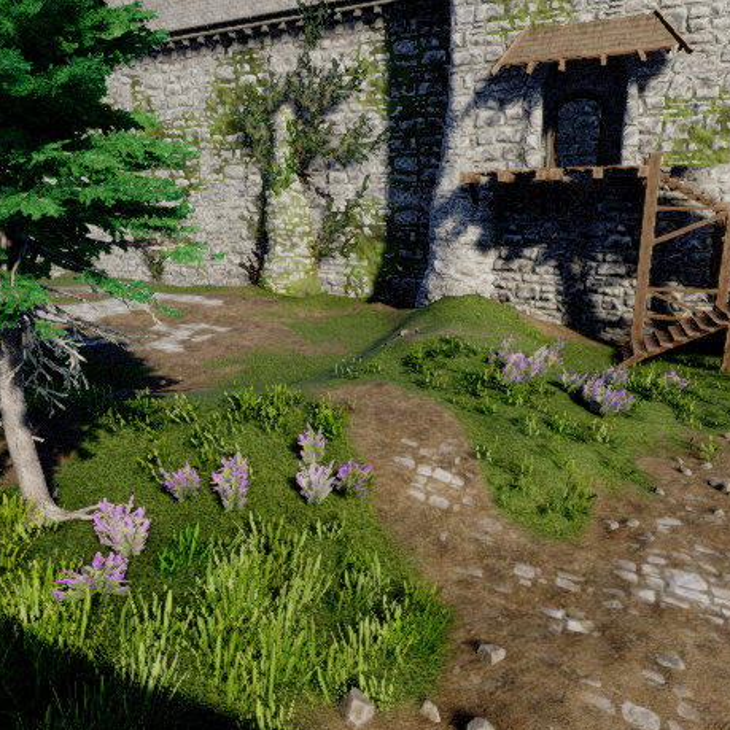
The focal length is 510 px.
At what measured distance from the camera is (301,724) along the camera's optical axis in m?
4.55

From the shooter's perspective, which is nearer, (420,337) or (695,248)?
(420,337)

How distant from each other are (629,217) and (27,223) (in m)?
18.1

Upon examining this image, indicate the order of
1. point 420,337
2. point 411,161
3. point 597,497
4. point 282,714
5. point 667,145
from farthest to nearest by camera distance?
point 411,161
point 667,145
point 420,337
point 597,497
point 282,714

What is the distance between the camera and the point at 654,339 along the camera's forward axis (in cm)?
1657

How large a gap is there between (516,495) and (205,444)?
18.1 ft

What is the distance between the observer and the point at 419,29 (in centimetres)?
2150

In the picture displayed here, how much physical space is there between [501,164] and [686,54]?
263 inches

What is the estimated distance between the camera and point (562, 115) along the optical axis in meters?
24.5

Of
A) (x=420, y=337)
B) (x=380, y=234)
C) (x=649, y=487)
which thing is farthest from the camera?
(x=380, y=234)

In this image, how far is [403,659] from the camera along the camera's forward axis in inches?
224

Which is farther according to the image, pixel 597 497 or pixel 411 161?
pixel 411 161

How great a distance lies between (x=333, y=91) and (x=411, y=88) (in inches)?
150

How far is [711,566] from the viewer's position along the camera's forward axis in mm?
7440

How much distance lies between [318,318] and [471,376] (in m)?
12.0

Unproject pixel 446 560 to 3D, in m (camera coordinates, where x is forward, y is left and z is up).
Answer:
(7.40, -1.16, -2.74)

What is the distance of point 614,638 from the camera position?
6.03 meters

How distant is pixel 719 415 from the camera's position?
1256 centimetres

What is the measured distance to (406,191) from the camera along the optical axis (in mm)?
23817

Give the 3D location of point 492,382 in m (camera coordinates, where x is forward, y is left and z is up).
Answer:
(12.84, -3.23, -0.39)

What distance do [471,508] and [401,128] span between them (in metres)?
19.9

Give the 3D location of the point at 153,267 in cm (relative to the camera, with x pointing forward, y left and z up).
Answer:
(3130, 1296, 608)
